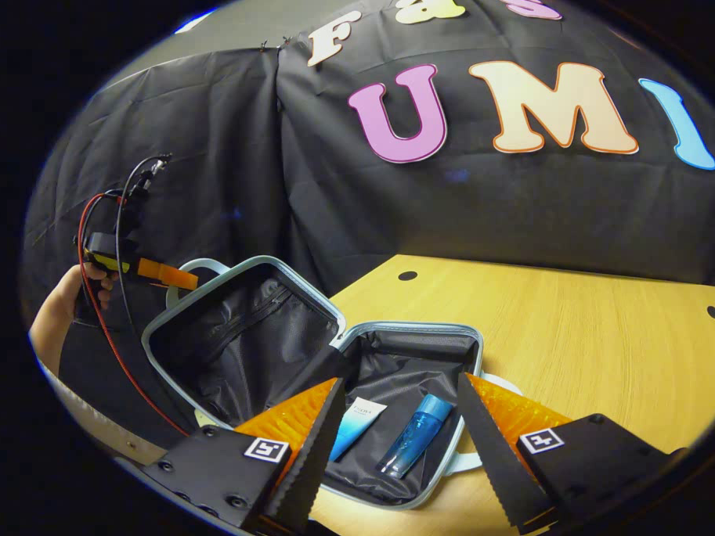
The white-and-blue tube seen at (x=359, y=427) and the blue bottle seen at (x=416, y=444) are 8.9 centimetres apart.
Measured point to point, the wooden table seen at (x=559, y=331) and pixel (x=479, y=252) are 36.0 centimetres apart.
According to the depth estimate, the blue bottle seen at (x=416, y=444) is 21.9 centimetres from the camera.
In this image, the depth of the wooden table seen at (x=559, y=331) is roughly 33.4 centimetres.
